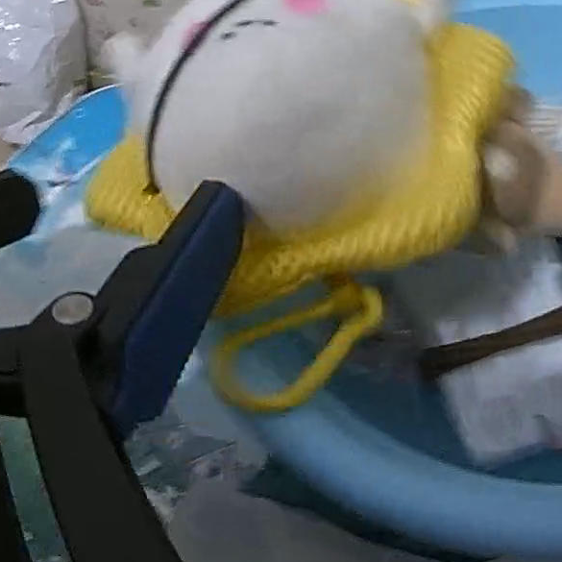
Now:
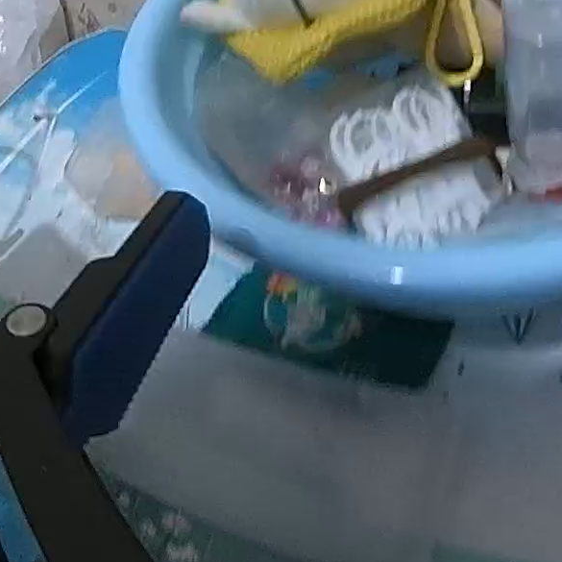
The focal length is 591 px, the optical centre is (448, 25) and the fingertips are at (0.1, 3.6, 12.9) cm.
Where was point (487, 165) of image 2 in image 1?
out of view
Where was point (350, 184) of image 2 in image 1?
[431, 345]
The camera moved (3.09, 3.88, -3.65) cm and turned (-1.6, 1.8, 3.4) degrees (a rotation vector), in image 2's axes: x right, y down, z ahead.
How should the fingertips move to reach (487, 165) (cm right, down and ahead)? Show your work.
Match in image 1: out of view, so can't triangulate
Depth ~ 19.7 cm
Right of the camera = (x - centre x) * depth / focal length = (487 - 448) * 19.7 / 591 = 1.3 cm
Down from the camera = (y - centre y) * depth / focal length = (165 - 25) * 19.7 / 591 = 4.7 cm
From the fingertips = (right, down, depth) - fingertips = (1.3, 4.7, 19.7) - (0.1, 3.6, 12.9) = (1.2, 1.1, 6.8) cm
Between the fingers? no
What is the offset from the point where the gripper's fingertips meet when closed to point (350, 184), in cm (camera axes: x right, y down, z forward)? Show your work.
Match in image 1: (431, 345)
Lens distortion: too large to triangulate
Depth ~ 20.8 cm
Right of the camera ~ -3.6 cm
Down from the camera ~ 5.8 cm
From the fingertips = (right, down, depth) - fingertips = (-3.6, 5.8, 20.8) - (0.1, 3.6, 12.9) = (-3.7, 2.2, 7.9) cm
Between the fingers? no
